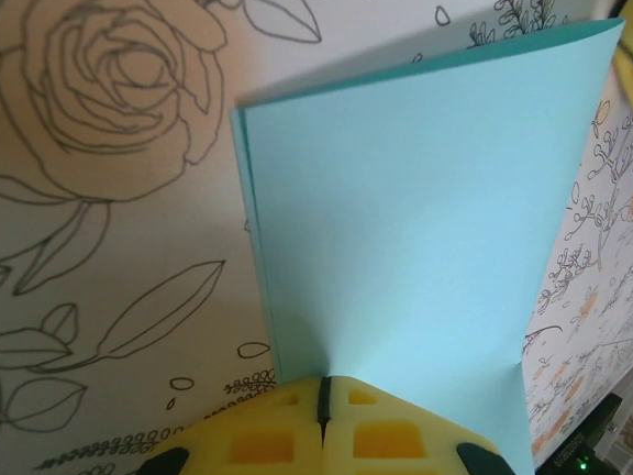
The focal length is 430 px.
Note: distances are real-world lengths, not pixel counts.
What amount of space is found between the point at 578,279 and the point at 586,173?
65mm

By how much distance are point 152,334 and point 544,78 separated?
8.7 centimetres

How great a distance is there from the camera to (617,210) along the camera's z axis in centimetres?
17.5

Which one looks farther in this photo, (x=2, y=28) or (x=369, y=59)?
(x=369, y=59)

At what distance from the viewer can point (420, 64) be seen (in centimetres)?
7.0

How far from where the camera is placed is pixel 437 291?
103mm

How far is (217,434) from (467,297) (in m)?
0.07

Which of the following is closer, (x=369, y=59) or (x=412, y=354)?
(x=369, y=59)

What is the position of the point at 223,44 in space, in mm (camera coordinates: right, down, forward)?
(-11, -23, 50)

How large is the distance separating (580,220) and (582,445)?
320mm

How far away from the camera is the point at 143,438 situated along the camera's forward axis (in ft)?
0.23

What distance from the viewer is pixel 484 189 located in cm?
9.4

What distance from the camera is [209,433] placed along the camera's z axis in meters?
0.07

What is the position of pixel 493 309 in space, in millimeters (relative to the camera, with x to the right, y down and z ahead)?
(53, 22, 129)

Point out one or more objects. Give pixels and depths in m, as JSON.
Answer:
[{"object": "paper", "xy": [408, 218], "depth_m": 0.083}]

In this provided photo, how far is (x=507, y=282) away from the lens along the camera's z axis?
0.12 m

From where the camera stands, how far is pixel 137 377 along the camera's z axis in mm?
63

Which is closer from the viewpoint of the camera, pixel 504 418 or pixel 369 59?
pixel 369 59
